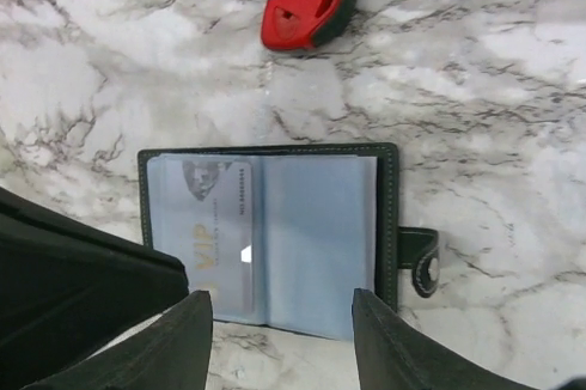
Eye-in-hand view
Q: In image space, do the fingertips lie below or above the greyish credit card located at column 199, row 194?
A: below
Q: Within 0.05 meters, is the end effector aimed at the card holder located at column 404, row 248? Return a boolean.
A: false
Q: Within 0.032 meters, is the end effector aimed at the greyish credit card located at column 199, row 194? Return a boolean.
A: false
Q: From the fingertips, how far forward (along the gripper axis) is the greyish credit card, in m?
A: 0.108 meters
